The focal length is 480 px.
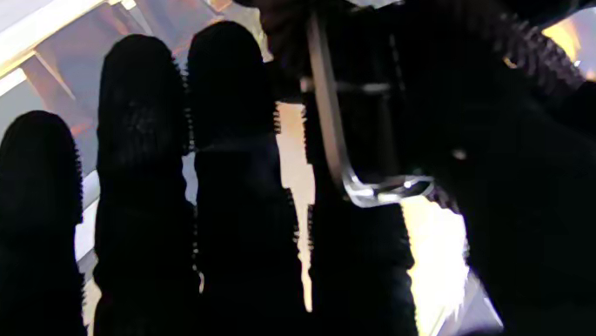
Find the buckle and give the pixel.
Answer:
(343,148)

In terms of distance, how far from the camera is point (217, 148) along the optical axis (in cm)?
9.6

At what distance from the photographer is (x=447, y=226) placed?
0.644m

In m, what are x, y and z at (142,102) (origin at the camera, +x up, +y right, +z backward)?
(0.013, -0.030, -0.088)

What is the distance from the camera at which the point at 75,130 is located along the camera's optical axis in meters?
0.355

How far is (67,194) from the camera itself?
0.095 meters

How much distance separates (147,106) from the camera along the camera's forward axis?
88 mm

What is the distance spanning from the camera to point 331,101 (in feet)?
0.302

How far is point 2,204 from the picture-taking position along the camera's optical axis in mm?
92

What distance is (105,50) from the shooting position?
372mm
